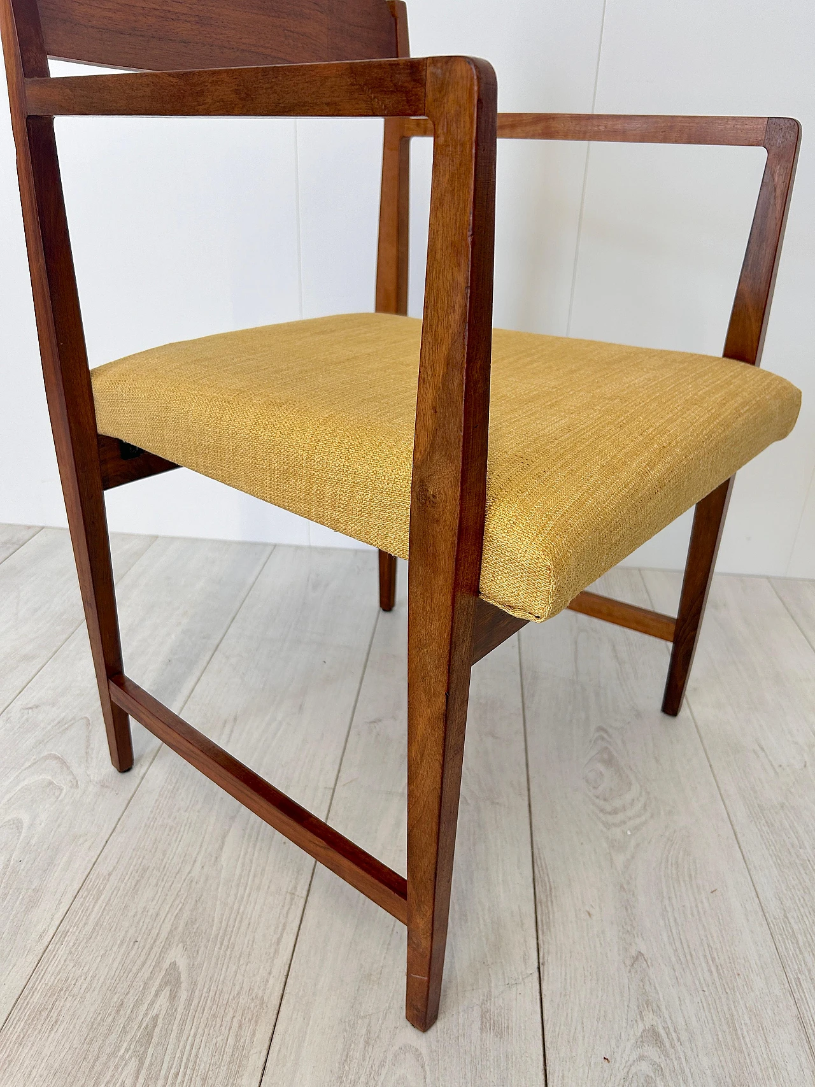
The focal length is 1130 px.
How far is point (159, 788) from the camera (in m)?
1.317
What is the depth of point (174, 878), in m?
1.185
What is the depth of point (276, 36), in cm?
116.4
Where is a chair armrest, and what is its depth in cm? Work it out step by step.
Pixel: (238, 92)
Edge pixels: (26, 98), (424, 85)
Apparent size = √((424 - 26)² + (98 - 85)²) = 398 px
Actual size ≈ 28.9 cm
Distance = focal length × actual size / apparent size = 1130 × 28.9 / 398 = 82.1 cm
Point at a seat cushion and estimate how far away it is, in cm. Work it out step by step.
Pixel: (544, 438)
Edge pixels: (98, 405), (777, 438)
Apparent size = √((777 - 98)² + (438 - 405)²) = 680 px
Actual size ≈ 58.1 cm
Distance = focal length × actual size / apparent size = 1130 × 58.1 / 680 = 96.5 cm
